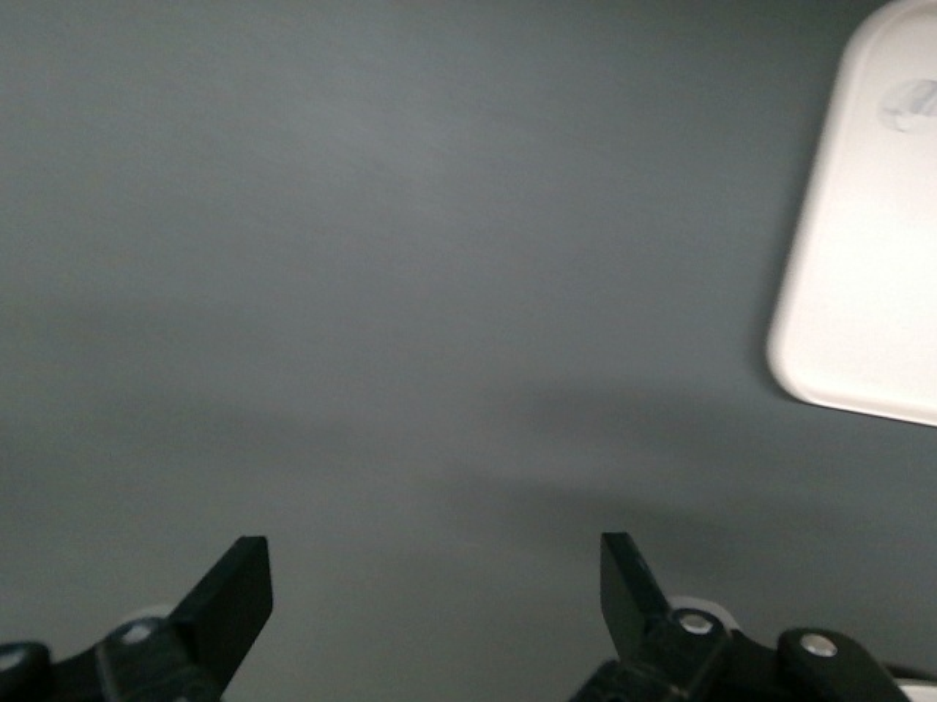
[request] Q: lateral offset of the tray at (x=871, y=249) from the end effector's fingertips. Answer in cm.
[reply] right 24.1
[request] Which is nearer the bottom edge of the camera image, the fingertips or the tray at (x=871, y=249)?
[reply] the fingertips
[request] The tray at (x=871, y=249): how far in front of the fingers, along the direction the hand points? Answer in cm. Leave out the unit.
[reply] 17.2
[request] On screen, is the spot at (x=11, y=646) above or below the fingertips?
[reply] below
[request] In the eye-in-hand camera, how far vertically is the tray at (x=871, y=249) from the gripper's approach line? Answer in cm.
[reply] up 11.0
